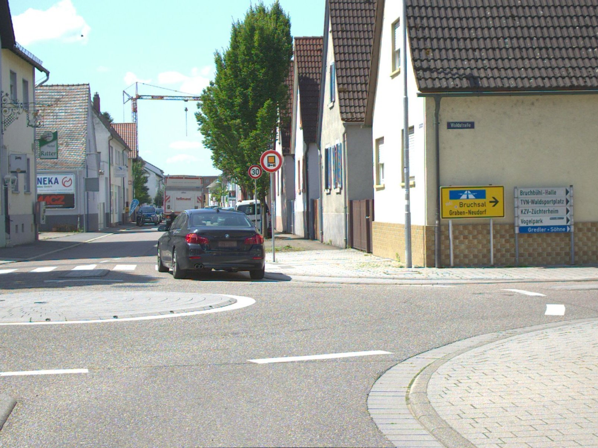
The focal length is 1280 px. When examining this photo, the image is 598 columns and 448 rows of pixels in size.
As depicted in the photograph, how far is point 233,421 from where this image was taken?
8.78m

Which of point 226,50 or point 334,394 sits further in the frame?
point 226,50

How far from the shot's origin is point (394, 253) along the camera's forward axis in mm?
33706

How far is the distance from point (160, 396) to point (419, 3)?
2021 centimetres

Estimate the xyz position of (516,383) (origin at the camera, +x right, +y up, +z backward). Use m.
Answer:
(1.76, -1.28, -10.34)

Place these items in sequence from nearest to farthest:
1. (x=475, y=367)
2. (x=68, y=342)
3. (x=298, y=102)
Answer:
(x=475, y=367) → (x=68, y=342) → (x=298, y=102)

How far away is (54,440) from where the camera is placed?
318 inches

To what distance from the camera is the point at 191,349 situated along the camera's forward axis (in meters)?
12.9

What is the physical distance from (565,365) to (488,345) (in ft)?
6.68

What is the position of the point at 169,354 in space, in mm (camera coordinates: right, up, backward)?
(-1266, -1266, -12516)

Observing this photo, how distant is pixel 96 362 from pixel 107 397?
2067 millimetres

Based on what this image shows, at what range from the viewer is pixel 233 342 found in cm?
1345

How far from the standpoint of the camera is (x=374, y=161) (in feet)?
136

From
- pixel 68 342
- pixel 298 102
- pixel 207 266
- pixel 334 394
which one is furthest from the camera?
pixel 298 102

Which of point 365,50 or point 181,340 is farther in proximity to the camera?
point 365,50

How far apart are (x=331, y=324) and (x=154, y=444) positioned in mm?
7523

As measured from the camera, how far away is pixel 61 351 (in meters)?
12.8

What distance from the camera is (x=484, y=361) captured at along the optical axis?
11.8 m

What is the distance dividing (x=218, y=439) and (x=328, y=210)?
146 feet

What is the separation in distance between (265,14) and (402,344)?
141 feet

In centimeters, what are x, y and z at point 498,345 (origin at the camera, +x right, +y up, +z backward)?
(202, -123, -1301)

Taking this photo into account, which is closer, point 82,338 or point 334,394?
point 334,394

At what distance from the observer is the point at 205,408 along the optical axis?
9.35m
